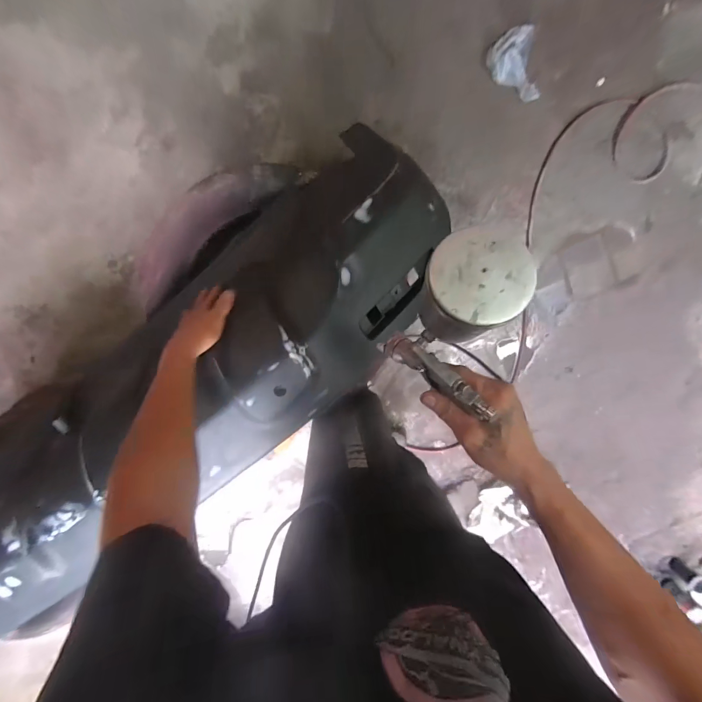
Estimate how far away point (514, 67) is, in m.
1.105
